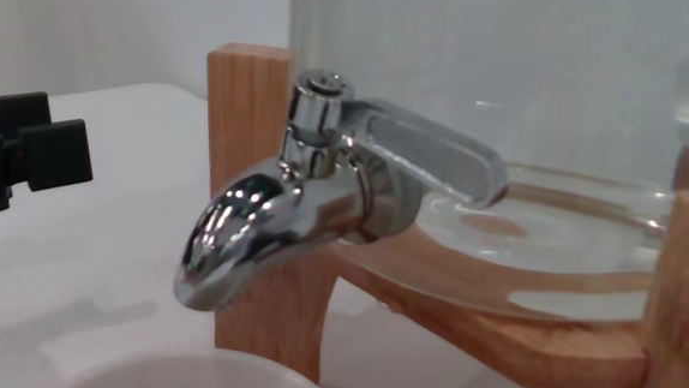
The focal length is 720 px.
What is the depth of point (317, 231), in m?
0.180
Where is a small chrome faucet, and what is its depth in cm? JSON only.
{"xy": [354, 169], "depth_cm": 18.2}
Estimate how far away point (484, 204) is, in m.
0.133
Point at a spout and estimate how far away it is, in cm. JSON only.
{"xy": [274, 213], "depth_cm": 17.3}
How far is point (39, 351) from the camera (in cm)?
33.3
